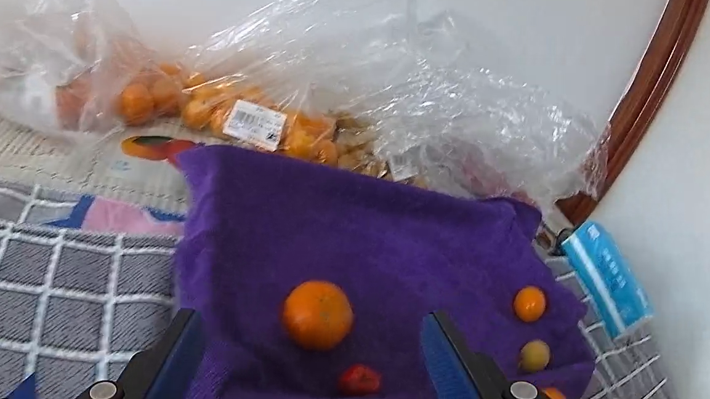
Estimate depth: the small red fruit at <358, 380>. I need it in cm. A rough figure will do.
20
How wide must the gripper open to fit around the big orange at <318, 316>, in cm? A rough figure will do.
4
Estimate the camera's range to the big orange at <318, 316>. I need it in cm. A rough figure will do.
21
